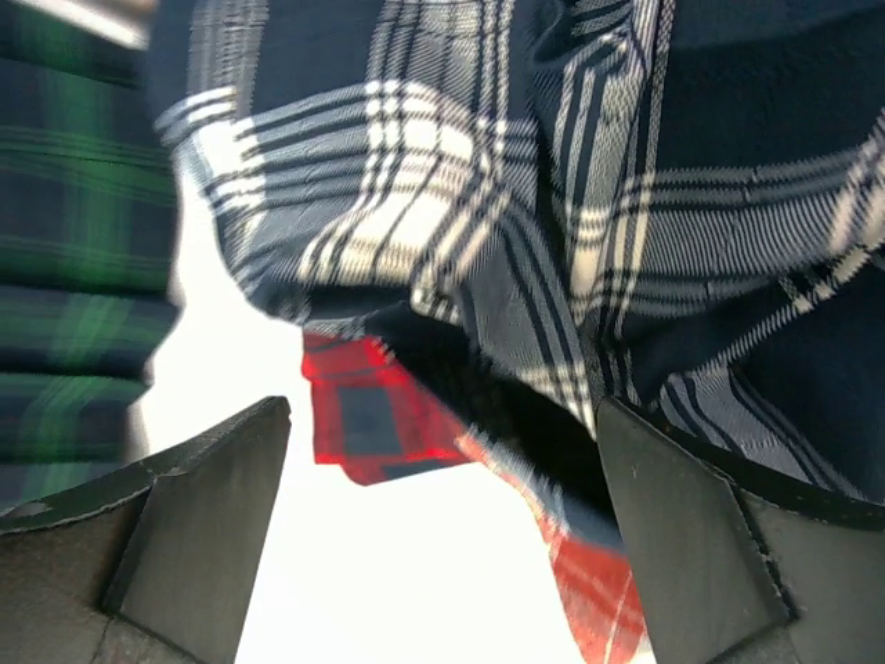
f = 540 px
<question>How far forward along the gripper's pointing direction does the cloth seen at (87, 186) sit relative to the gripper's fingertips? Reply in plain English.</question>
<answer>Roughly 24.7 cm.</answer>
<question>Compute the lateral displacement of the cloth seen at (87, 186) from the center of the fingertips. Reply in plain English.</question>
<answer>25.3 cm left, more or less.</answer>
